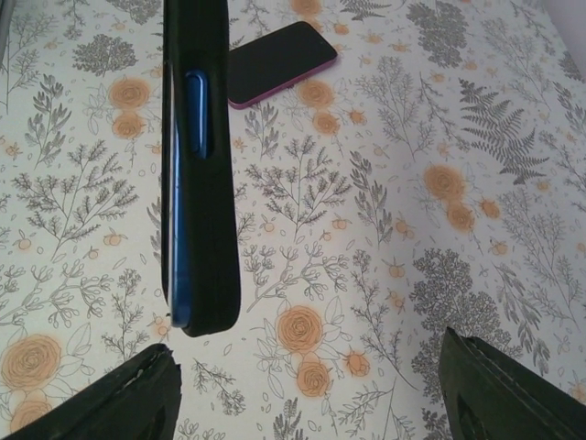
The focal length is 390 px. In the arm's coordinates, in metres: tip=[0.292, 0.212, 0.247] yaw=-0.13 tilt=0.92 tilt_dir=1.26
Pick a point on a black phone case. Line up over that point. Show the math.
Black phone case: at (215, 258)
Where the gripper would land: (249, 399)
Gap right in the picture ~ -0.026 m
Gap up in the picture ~ 0.021 m
Picture right, in the arm's axes = (cos(yaw), sin(yaw)) = (cos(-0.13), sin(-0.13)) = (0.992, -0.130)
Picture up, in the arm's axes = (-sin(yaw), cos(yaw)) = (0.130, 0.992)
Move = gap right * picture right + gap up * picture up = -0.026 * (0.992, -0.130) + 0.021 * (0.130, 0.992) = (-0.023, 0.024) m
Goal = tip + move = (0.292, 0.212) + (-0.023, 0.024) = (0.269, 0.236) m
Length of the move = sqrt((-0.023)**2 + 0.024**2) = 0.033 m
Lined up already (within 0.02 m)? 0.033 >= 0.02, so no
